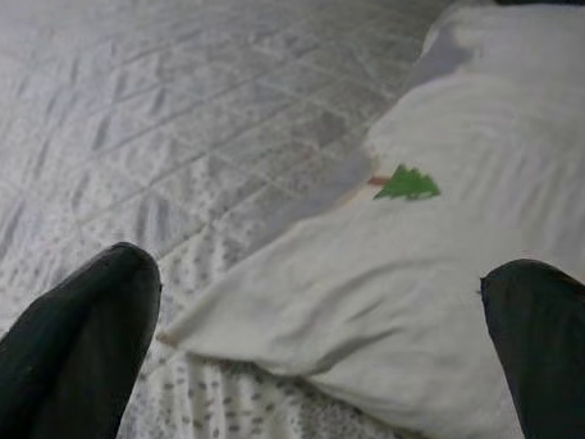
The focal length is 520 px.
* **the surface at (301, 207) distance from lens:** 42.7 centimetres
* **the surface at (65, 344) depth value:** 6.5 centimetres
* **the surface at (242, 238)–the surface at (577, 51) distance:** 36.4 centimetres
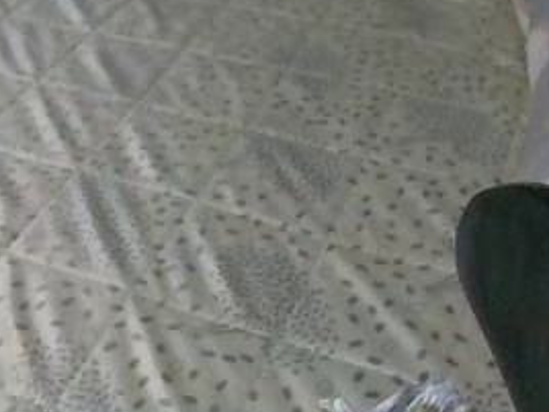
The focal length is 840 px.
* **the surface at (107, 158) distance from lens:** 62.6 centimetres
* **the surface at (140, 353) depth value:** 49.4 centimetres
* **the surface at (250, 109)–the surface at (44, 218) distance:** 20.0 centimetres
